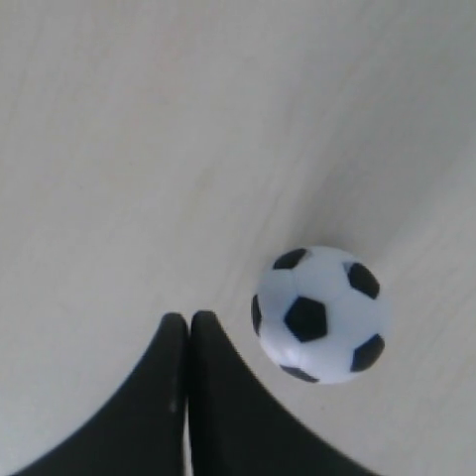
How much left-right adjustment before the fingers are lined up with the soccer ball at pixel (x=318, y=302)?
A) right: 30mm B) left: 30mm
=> A)
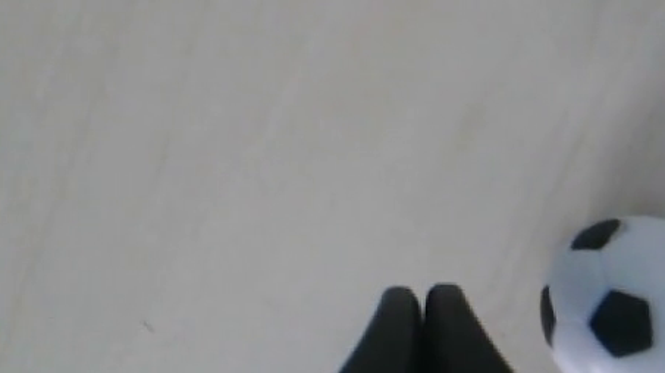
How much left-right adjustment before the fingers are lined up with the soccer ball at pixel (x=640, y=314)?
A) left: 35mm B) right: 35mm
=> B)
